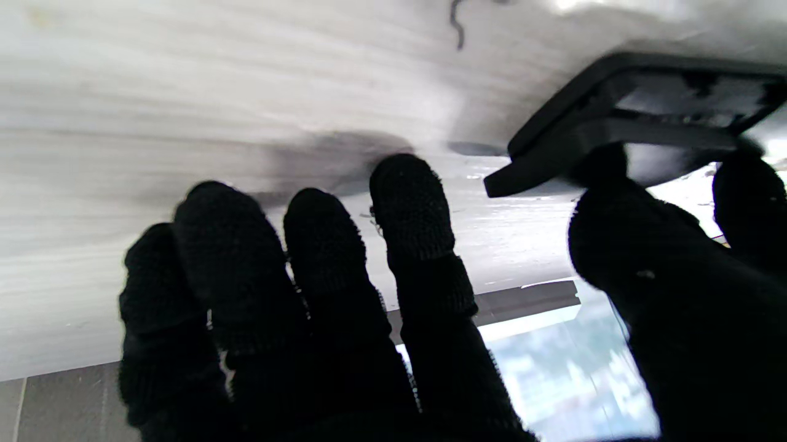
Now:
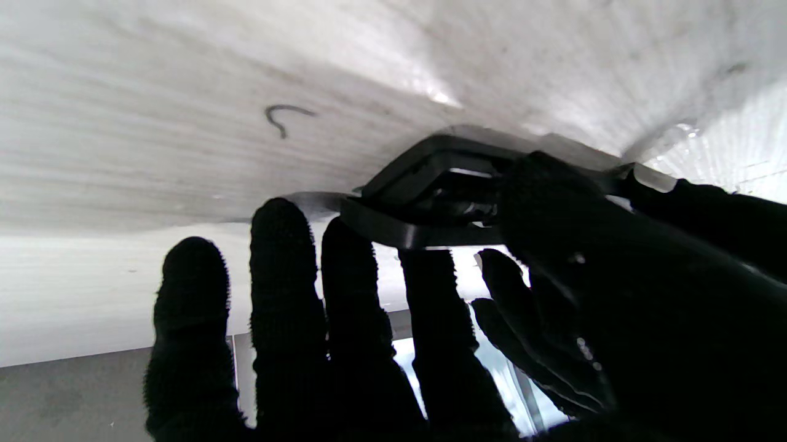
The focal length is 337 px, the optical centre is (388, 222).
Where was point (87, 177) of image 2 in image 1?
[249, 133]
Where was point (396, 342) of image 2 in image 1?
[500, 326]
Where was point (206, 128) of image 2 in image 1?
[378, 44]
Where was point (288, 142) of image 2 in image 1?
[462, 55]
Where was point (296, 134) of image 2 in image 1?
[474, 41]
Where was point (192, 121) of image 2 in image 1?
[366, 33]
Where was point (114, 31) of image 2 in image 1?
out of view
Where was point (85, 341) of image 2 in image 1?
hidden
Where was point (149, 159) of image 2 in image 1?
[311, 101]
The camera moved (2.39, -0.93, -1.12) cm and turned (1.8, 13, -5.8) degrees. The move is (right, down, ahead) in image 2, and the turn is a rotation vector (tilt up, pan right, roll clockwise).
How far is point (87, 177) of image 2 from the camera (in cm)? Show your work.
Match in image 1: (249, 133)
Lens distortion: small
Corrected for the turn = (249, 133) rotated by (-1.8, -13, 5.8) degrees = (161, 114)
Disparity in x = 161 - 87 = 74 px
Pixels from centre = 161 - 388 = -227 px
Depth = (focal length * move right - pixels from centre * move ahead) / disparity = (337 * 2.39 - (-227) * (-1.12)) / 74 = (805.43 - 254.24) / 74 = 551.19 / 74 = 7.4 cm
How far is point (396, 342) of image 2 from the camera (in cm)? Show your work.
Match in image 1: (500, 326)
Lens distortion: small
Corrected for the turn = (500, 326) rotated by (-1.8, -13, 5.8) degrees = (410, 340)
Disparity in x = 410 - 396 = 14 px
Pixels from centre = 410 - 388 = 22 px
Depth = (focal length * move right - pixels from centre * move ahead) / disparity = (337 * 2.39 - 22 * (-1.12)) / 14 = (805.43 - (-24.64)) / 14 = 830.07 / 14 = 59.3 cm
